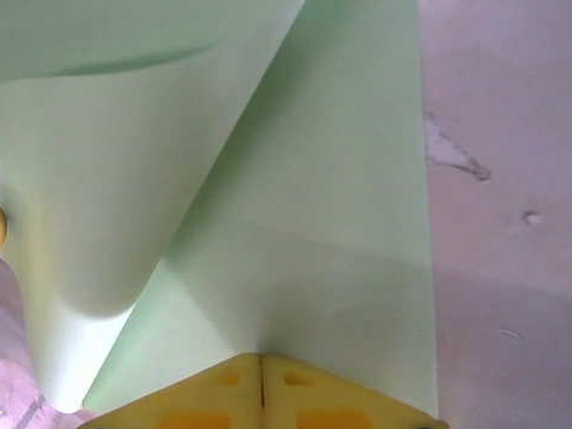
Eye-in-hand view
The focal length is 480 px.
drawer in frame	No.
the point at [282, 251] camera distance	3.1 inches.
